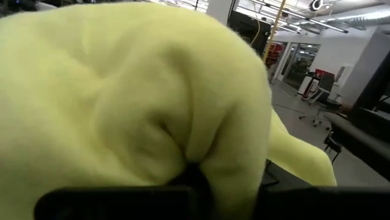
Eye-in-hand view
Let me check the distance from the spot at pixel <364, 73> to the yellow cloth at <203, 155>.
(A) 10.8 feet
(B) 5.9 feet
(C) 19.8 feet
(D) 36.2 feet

C

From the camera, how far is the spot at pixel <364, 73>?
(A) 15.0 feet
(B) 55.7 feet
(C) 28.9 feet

A

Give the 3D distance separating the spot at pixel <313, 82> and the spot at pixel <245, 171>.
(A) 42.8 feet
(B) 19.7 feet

B

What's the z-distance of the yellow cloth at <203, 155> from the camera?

0.2 feet

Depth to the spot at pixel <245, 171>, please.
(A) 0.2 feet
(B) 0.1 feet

A

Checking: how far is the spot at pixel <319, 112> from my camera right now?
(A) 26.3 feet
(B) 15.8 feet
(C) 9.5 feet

B

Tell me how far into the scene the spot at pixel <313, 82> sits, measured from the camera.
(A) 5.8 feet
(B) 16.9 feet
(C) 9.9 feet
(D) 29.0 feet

B

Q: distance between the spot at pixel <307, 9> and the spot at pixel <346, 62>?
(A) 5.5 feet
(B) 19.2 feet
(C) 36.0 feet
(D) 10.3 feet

A

